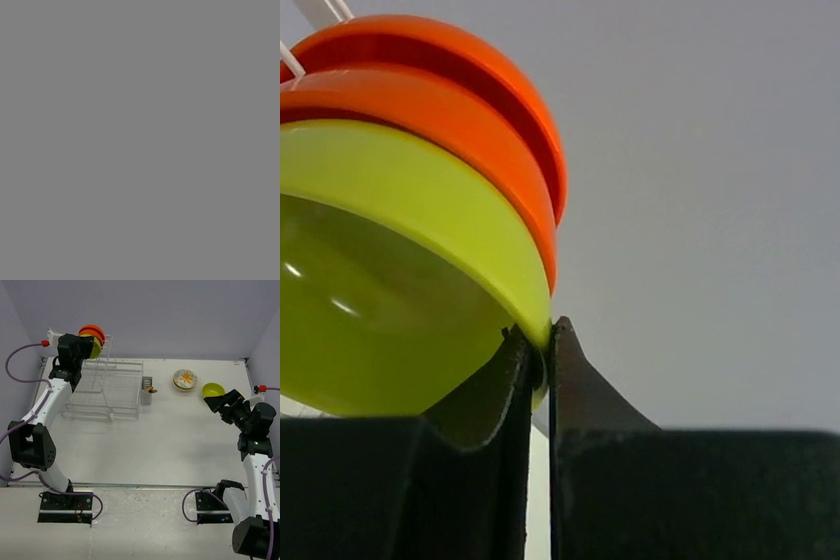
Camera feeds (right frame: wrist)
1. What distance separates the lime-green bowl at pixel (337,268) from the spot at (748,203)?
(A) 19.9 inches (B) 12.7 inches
B
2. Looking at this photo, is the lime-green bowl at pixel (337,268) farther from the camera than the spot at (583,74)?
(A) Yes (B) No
B
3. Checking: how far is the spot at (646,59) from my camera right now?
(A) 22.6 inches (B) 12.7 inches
B
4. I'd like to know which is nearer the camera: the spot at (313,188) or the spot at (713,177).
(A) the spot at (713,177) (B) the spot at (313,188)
B
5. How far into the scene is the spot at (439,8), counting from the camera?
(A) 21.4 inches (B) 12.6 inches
B
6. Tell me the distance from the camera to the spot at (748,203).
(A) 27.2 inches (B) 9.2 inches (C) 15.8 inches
C
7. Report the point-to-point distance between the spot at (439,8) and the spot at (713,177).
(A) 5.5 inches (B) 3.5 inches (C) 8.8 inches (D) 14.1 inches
C
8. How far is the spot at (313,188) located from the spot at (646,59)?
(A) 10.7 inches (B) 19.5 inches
A
